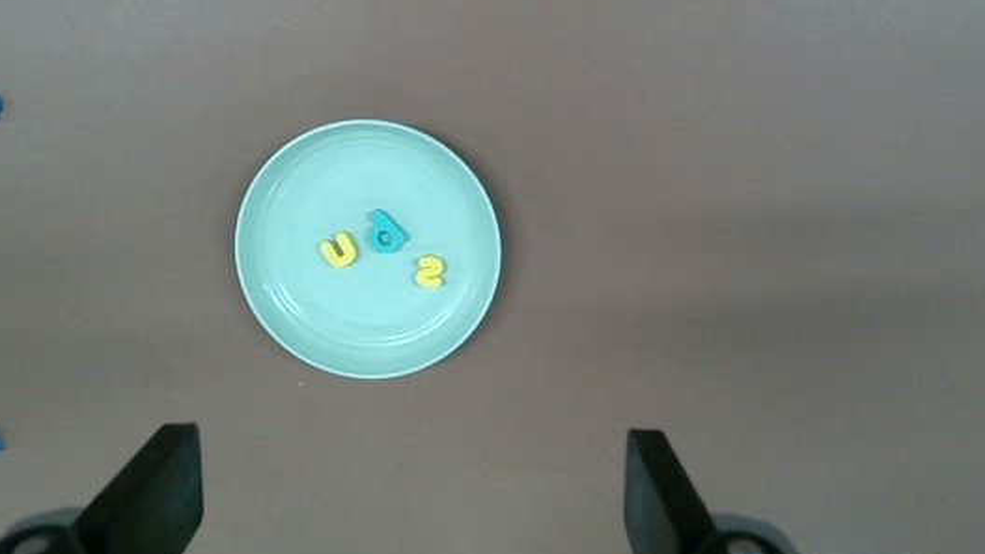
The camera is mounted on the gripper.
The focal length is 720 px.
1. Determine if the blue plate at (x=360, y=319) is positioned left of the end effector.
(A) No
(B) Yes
B
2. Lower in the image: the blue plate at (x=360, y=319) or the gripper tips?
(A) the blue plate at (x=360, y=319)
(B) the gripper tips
B
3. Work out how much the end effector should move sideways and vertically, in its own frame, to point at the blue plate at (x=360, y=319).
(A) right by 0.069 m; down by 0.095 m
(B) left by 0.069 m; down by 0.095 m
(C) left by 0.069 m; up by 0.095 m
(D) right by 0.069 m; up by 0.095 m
B
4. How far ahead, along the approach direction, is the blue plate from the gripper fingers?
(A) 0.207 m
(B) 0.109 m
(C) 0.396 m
C
